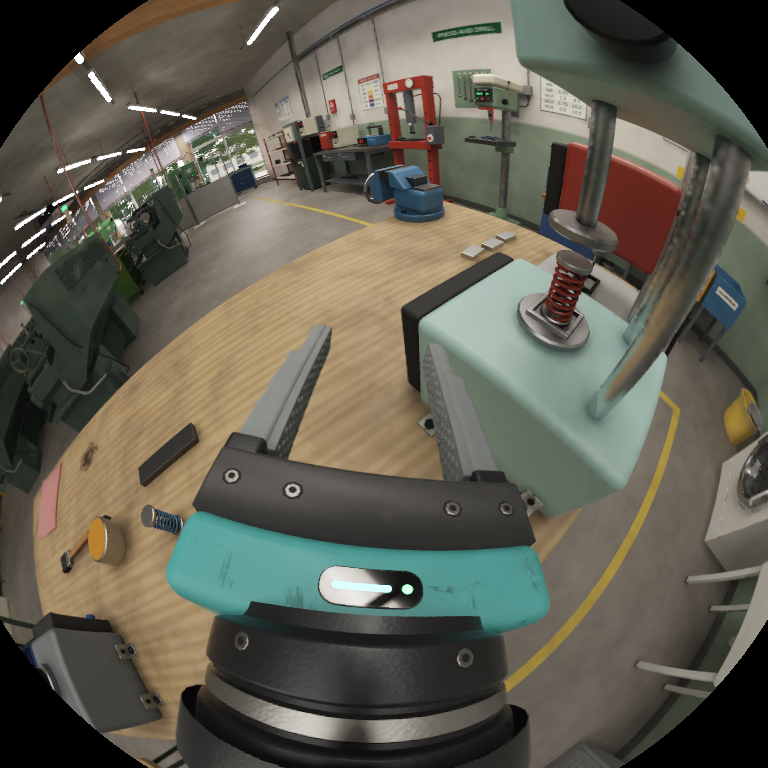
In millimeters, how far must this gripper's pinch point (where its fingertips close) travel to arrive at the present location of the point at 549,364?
151

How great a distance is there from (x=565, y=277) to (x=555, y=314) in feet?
0.131

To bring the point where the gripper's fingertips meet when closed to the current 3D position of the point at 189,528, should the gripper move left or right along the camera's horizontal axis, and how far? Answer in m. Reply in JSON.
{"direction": "left", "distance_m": 0.036}

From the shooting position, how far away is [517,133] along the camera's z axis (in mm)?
1640

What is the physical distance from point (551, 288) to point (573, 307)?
0.088 ft

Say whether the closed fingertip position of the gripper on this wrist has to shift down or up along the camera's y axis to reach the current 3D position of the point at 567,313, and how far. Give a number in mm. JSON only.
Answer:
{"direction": "up", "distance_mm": 40}

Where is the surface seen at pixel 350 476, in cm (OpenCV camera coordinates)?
(-0.8, 2.2, 6.1)

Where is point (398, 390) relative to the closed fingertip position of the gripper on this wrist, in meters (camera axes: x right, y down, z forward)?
(0.024, 0.033, 0.223)

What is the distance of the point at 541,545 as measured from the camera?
23.9 centimetres

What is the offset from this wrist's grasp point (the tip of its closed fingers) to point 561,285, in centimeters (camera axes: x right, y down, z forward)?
(15.2, -5.9, 1.7)

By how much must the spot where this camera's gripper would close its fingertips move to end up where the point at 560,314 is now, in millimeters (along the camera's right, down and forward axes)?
(162, -39, 37)

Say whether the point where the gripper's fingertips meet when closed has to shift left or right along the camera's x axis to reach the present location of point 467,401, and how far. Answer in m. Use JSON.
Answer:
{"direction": "right", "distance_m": 0.040}

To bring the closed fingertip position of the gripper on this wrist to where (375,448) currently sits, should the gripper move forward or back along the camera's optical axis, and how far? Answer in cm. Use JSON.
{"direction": "forward", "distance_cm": 17.6}

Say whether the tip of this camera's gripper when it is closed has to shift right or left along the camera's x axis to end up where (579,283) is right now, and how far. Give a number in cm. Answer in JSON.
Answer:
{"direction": "right", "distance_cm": 16.5}

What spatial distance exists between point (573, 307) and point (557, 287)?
1.03 inches

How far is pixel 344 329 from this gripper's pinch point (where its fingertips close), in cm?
32.9

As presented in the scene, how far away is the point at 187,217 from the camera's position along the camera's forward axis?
4.733m

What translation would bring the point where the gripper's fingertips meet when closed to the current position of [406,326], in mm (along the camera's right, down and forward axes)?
(28, -38, 119)

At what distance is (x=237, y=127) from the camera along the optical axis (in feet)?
15.911

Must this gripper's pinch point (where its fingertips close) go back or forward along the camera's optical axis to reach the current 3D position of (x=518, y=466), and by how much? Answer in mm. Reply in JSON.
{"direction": "forward", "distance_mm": 82}
